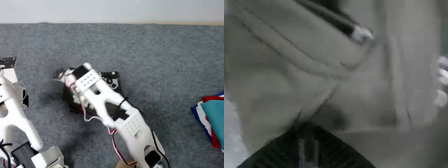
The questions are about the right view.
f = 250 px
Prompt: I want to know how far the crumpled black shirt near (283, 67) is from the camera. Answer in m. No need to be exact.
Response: About 0.12 m

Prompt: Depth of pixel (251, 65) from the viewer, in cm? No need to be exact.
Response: About 12 cm

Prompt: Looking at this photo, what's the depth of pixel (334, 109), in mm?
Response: About 128 mm

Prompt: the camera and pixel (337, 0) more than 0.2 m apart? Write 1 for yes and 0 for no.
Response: 0

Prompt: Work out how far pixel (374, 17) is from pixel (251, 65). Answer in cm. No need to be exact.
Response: About 6 cm

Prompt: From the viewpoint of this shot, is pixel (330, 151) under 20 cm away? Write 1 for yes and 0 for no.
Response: 1

